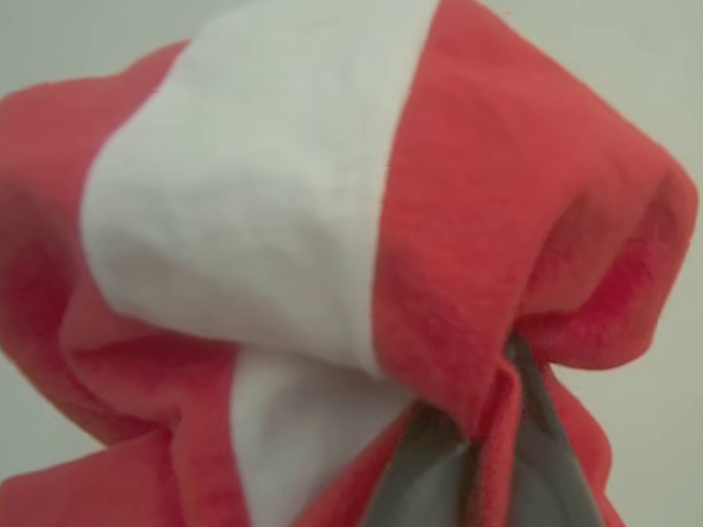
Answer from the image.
Query: Give me the depth of pixel 94,6. Reply in plain English.
Result: Approximately 14.2 inches.
Query: Can you measure pixel 634,18 to pixel 131,27? Reply in plain English.
Result: Around 12.3 inches.
Query: Can you tell how far pixel 131,27 is from the camera? Reply in plain English.
Result: Approximately 14.3 inches.
Query: For this image, determine the depth of pixel 155,0. Reply in plain English.
Result: I'd say 14.3 inches.
